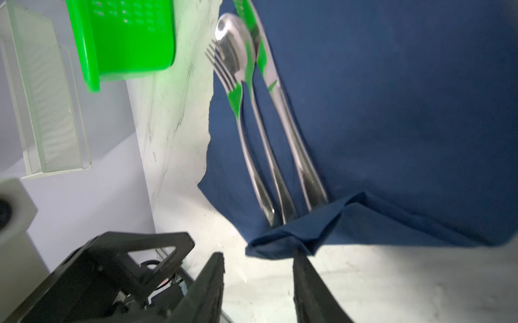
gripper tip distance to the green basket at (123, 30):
0.25 m
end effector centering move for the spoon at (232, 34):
left 0.01 m / up 0.10 m
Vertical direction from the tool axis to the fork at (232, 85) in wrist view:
up
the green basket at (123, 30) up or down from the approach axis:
up
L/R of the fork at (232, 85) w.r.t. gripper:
left
